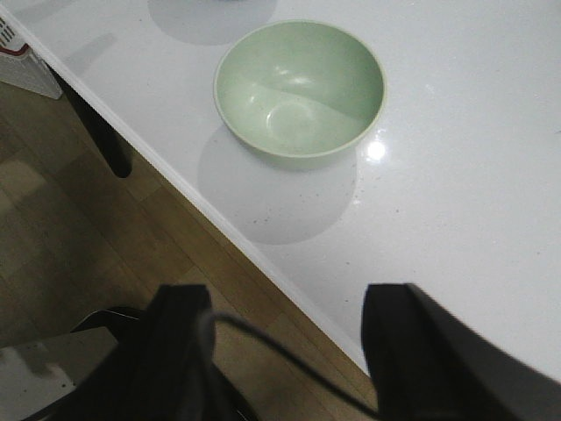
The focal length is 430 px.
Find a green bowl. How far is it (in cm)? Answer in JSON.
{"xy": [299, 83], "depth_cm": 38.3}
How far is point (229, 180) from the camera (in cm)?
36.3
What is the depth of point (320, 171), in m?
0.365
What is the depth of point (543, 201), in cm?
35.2
